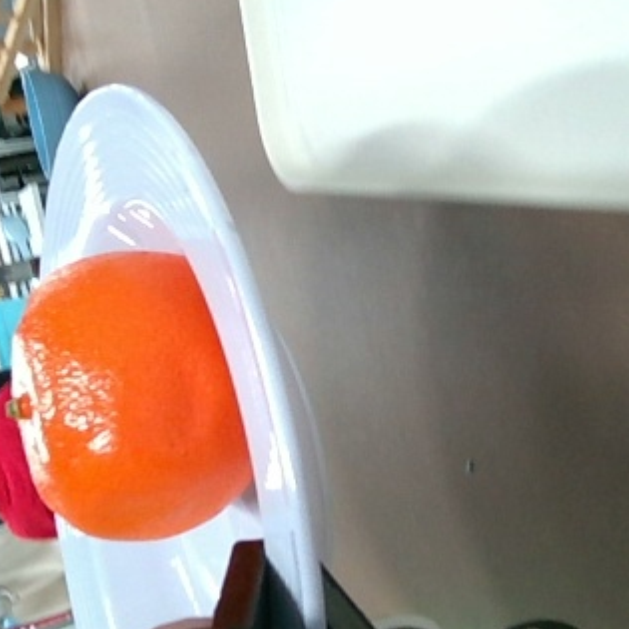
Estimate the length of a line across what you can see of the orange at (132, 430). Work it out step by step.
Actual span ≈ 7.1 cm
Opposite edges: (89, 257), (159, 538)
Span in the image = √((159 − 89)² + (538 − 257)²) = 290 px
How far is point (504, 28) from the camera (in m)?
0.222
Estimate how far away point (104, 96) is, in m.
0.196
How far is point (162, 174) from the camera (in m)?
0.180
